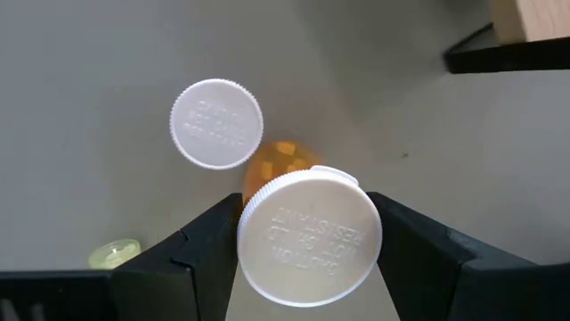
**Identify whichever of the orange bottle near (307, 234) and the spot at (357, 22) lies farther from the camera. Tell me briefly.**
the spot at (357, 22)

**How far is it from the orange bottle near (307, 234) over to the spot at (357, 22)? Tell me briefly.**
Estimated: 108 mm.

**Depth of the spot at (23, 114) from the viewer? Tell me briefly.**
Around 130 mm.

